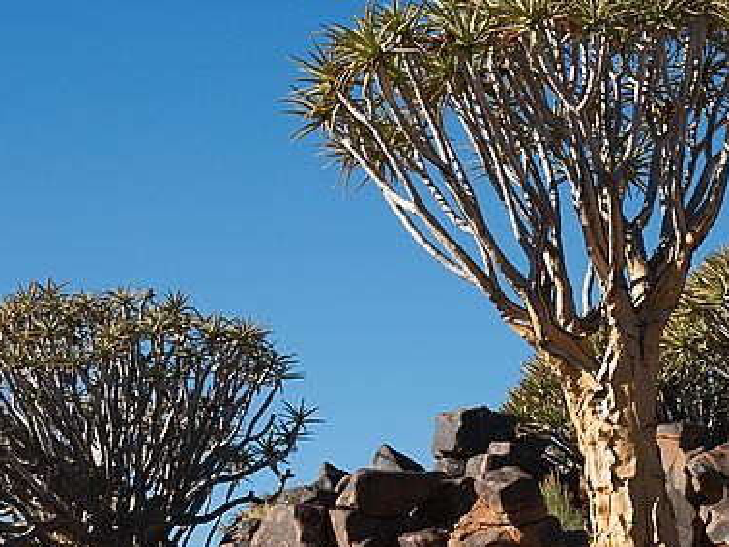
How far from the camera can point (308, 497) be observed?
58.0 ft

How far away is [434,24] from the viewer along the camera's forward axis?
18224 mm

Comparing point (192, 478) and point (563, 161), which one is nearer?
point (563, 161)

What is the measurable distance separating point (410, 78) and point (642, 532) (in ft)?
17.9

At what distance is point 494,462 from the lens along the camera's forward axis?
721 inches

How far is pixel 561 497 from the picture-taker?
2137cm

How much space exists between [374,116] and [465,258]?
6.68 ft

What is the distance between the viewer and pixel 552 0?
696 inches

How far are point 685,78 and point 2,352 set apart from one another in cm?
1157

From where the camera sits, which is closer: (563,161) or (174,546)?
(563,161)

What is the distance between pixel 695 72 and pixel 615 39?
1.03m

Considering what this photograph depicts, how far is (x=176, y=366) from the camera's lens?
2535cm

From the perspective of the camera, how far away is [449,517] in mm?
17517

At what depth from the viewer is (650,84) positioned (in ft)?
59.8

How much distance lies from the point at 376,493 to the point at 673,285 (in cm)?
398

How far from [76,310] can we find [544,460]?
761cm

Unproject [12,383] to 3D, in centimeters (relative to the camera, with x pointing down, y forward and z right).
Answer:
(160, 2506, -507)

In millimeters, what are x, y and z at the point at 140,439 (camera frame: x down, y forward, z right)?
(2389, 24626, -3199)

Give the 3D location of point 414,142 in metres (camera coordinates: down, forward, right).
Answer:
(-1.42, 18.20, 0.54)

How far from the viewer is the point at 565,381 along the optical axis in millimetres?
18017
